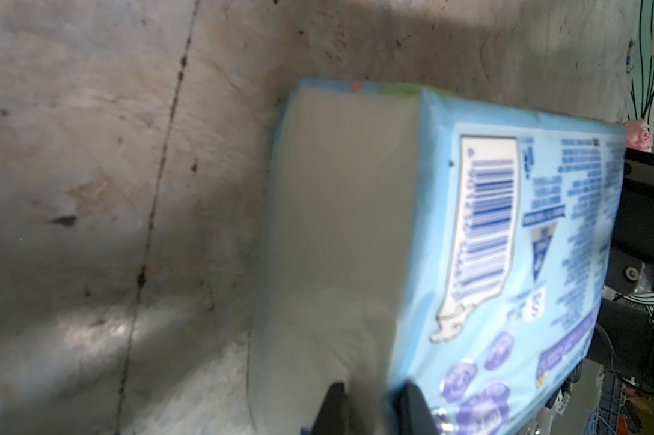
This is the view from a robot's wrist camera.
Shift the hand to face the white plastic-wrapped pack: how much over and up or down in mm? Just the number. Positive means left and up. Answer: (-15, 43)
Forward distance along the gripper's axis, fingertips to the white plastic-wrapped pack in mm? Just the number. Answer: 10
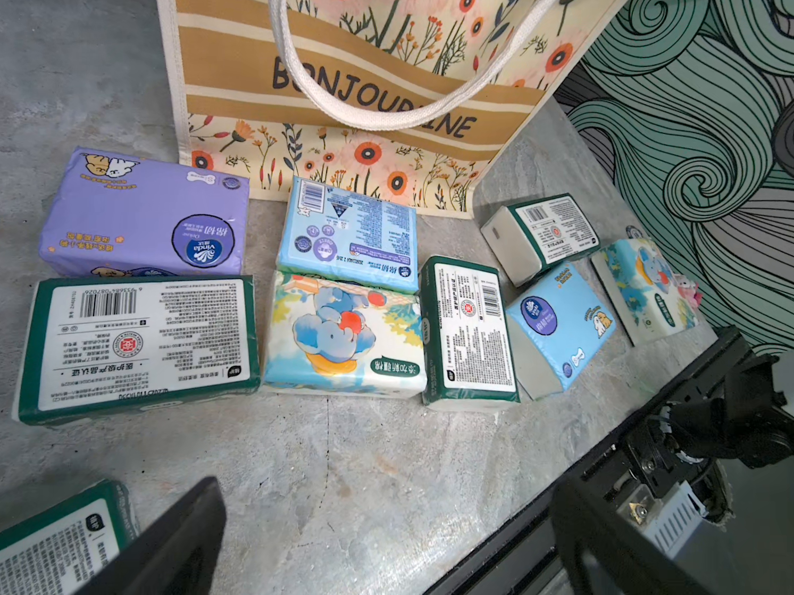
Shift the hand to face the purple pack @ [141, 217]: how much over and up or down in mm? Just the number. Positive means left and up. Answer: (193, 4)
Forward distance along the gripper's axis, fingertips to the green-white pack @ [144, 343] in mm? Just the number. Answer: 141
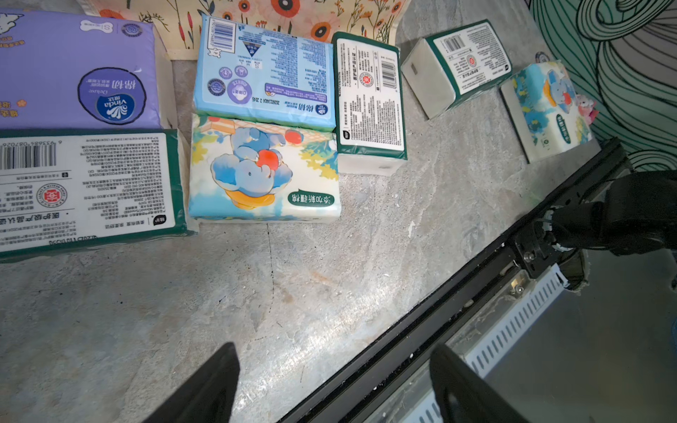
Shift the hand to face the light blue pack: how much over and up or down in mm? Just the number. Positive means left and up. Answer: (69, 96)
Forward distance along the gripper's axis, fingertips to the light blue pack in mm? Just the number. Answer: 208
